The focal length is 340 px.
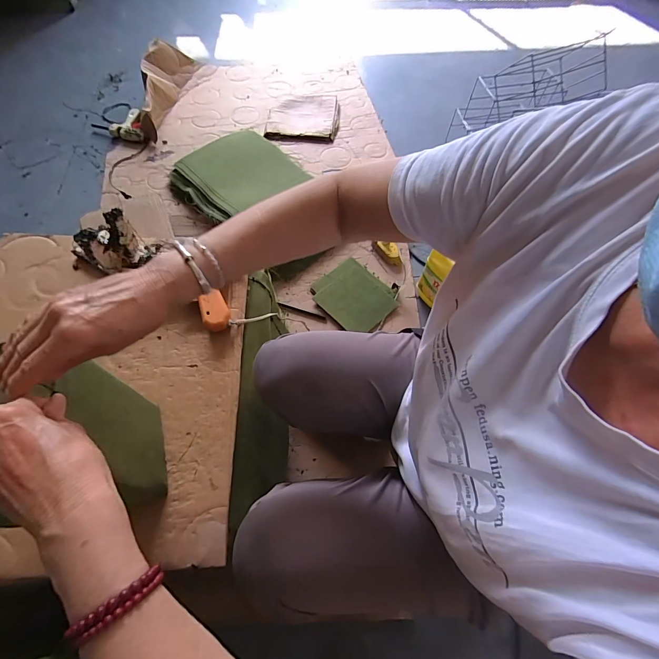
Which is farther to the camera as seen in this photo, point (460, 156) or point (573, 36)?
point (573, 36)

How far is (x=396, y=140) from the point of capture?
4.508 feet

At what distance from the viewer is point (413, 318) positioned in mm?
1004

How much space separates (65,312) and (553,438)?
1.181 feet

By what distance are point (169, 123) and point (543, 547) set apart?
170.5cm

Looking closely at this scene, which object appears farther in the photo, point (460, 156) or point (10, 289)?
point (10, 289)

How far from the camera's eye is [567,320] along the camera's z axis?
21.6cm

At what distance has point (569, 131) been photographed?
217mm

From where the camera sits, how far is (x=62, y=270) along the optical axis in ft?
2.118

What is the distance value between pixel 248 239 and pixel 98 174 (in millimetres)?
1303

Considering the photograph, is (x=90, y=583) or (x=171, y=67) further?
(x=171, y=67)

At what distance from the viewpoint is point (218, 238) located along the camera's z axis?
324 mm

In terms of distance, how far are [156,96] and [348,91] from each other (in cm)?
79.8

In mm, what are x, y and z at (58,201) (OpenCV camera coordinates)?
(-974, -460, 1209)

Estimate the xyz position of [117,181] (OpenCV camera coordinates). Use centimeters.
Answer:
(-77.1, -53.9, 122.5)

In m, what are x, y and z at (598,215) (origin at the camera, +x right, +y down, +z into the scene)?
(0.163, -0.069, 0.204)

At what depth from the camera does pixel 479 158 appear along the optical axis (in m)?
0.259

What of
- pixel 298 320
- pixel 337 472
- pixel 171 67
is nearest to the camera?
pixel 337 472

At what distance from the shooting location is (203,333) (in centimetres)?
60.0

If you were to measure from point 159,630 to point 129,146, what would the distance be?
1574 millimetres

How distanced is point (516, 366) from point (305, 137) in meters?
1.379

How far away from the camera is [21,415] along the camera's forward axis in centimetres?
23.2

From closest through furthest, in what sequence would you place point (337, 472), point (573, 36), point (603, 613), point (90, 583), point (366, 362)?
point (603, 613), point (90, 583), point (366, 362), point (337, 472), point (573, 36)
